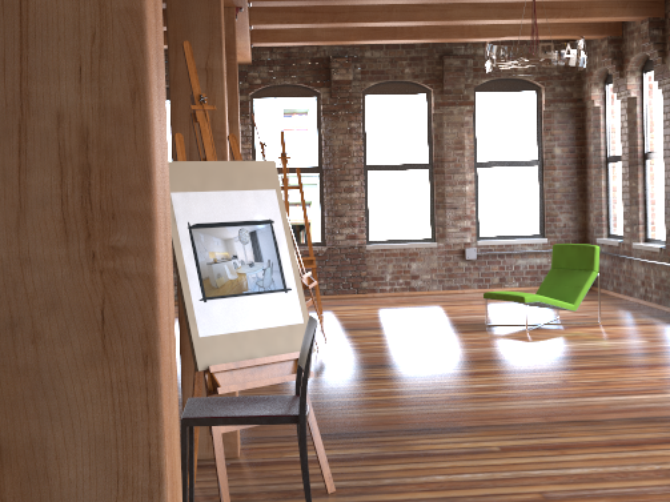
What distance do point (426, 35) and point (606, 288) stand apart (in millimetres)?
4031

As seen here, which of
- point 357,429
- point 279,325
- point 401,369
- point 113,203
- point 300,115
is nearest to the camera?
point 113,203

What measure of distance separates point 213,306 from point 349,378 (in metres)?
3.69

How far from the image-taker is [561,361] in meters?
9.31

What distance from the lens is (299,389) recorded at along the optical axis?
160 inches

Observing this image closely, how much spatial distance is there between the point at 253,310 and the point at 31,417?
141 inches

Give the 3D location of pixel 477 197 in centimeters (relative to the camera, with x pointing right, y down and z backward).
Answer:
(192, -72, -1580)

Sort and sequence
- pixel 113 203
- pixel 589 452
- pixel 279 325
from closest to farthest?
1. pixel 113 203
2. pixel 279 325
3. pixel 589 452

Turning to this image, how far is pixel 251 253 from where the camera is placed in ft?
18.1

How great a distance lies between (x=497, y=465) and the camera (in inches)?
233

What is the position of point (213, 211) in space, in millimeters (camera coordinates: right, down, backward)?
(-554, -183, -5422)

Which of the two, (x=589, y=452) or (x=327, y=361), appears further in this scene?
(x=327, y=361)

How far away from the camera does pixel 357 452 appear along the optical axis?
20.8 feet

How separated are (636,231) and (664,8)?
277 cm

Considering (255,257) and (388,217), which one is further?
(388,217)

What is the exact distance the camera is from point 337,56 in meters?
15.4

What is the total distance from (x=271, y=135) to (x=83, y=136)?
13.9 meters

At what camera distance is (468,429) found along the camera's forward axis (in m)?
6.84

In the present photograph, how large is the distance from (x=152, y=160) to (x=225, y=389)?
3.39 m

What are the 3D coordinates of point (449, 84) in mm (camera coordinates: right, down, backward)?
(1502, -2182, -15422)

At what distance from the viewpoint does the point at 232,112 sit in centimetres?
1059

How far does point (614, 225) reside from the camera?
49.2 ft

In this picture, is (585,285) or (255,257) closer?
(255,257)
